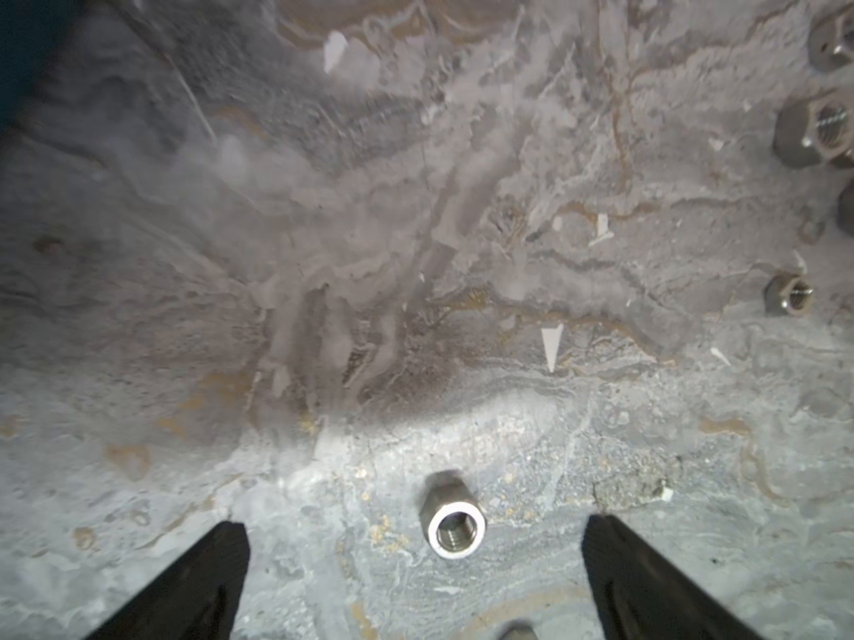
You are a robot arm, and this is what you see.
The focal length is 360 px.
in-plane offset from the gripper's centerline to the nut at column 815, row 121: 0.166 m right and 0.093 m up
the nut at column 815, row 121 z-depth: 0.148 m
